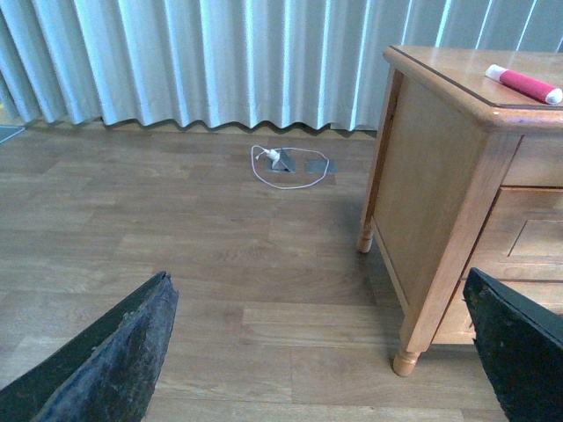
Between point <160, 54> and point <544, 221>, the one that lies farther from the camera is point <160, 54>.
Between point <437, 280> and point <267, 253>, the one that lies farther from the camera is point <267, 253>.
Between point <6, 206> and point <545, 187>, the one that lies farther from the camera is point <6, 206>.
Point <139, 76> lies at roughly 1544 mm from the camera.
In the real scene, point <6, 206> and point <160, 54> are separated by 861 mm, point to point.
